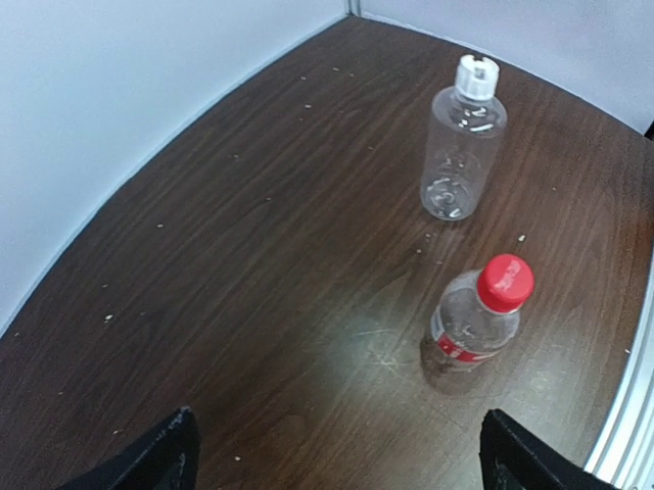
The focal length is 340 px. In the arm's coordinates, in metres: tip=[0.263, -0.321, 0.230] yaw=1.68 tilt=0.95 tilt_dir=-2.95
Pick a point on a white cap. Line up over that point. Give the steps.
White cap: at (476, 72)
Where the gripper would land: (366, 432)
Gap right in the image: about 0.101 m
Gap up in the image: about 0.236 m
Image right, in the arm's axes = (cos(yaw), sin(yaw)) = (cos(1.68), sin(1.68)) = (-0.109, 0.994)
Image up, in the arm's axes = (-sin(yaw), cos(yaw)) = (-0.994, -0.109)
Move = gap right * image right + gap up * image up = 0.101 * (-0.109, 0.994) + 0.236 * (-0.994, -0.109) = (-0.246, 0.075) m
New position = tip + move = (0.263, -0.321) + (-0.246, 0.075) = (0.017, -0.246) m
Distance to move = sqrt((-0.246)^2 + 0.075^2) = 0.257 m
Already lined up (within 0.02 m)? 0.257 >= 0.02, so no
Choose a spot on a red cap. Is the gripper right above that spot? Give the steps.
Red cap: at (506, 282)
Where the gripper would land: (366, 432)
Gap right in the image: about 0.083 m
Gap up in the image: about 0.072 m
Image right, in the arm's axes = (cos(yaw), sin(yaw)) = (cos(1.68), sin(1.68)) = (-0.109, 0.994)
Image up, in the arm's axes = (-sin(yaw), cos(yaw)) = (-0.994, -0.109)
Move = gap right * image right + gap up * image up = 0.083 * (-0.109, 0.994) + 0.072 * (-0.994, -0.109) = (-0.081, 0.075) m
New position = tip + move = (0.263, -0.321) + (-0.081, 0.075) = (0.182, -0.246) m
Distance to move = sqrt((-0.081)^2 + 0.075^2) = 0.110 m
Lined up (within 0.02 m)? 0.110 >= 0.02, so no
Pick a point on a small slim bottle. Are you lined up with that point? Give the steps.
Small slim bottle: at (472, 327)
Where the gripper would land: (366, 432)
Gap right in the image: about 0.073 m
Gap up in the image: about 0.062 m
Image right, in the arm's axes = (cos(yaw), sin(yaw)) = (cos(1.68), sin(1.68)) = (-0.109, 0.994)
Image up, in the arm's axes = (-sin(yaw), cos(yaw)) = (-0.994, -0.109)
Move = gap right * image right + gap up * image up = 0.073 * (-0.109, 0.994) + 0.062 * (-0.994, -0.109) = (-0.070, 0.066) m
New position = tip + move = (0.263, -0.321) + (-0.070, 0.066) = (0.193, -0.255) m
Distance to move = sqrt((-0.070)^2 + 0.066^2) = 0.096 m
Lined up (within 0.02 m)? 0.096 >= 0.02, so no
